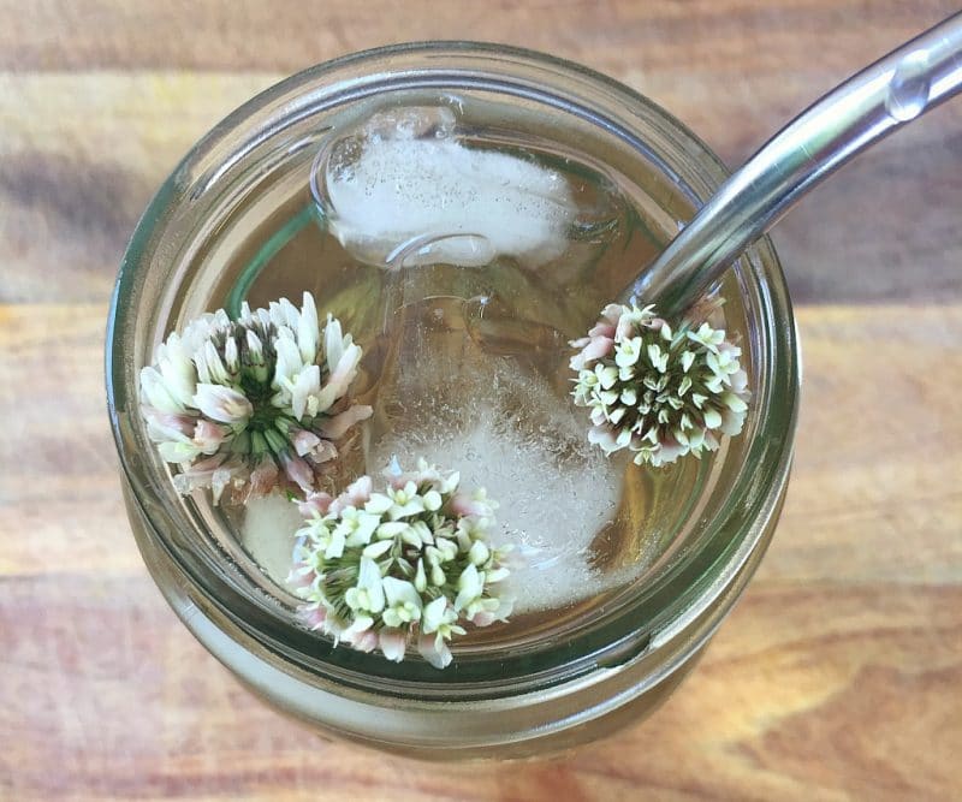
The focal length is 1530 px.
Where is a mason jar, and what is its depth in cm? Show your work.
Position in the image: (548, 658)
Opposite edges: (313, 71), (572, 744)
Size in pixels = √((572 - 313)² + (744 - 71)²) = 721 px
Real size ≈ 7.6 cm
Distance = focal length × real size / size in pixels = 1530 × 7.6 / 721 = 16.1 cm
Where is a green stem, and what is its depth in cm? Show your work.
Position in the image: (268, 255)
Opposite edges: (227, 314), (313, 203)
Size in pixels = √((313 - 227)² + (314 - 203)²) = 140 px
Real size ≈ 1.7 cm
Distance = focal length × real size / size in pixels = 1530 × 1.7 / 140 = 18.6 cm
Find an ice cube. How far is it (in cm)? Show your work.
Position in the image: (437, 195)
Opposite edges: (312, 171), (571, 221)
Size in pixels = √((571 - 312)² + (221 - 171)²) = 264 px
Real size ≈ 3.1 cm
Distance = focal length × real size / size in pixels = 1530 × 3.1 / 264 = 18.0 cm
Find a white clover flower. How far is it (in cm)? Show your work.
Position in the image: (251, 398)
Opposite edges: (148, 434), (360, 360)
Size in pixels = √((360 - 148)² + (434 - 360)²) = 225 px
Real size ≈ 2.2 cm
Distance = focal length × real size / size in pixels = 1530 × 2.2 / 225 = 15.0 cm
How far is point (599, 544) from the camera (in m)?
0.166
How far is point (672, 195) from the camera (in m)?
0.178
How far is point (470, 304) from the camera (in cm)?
18.2
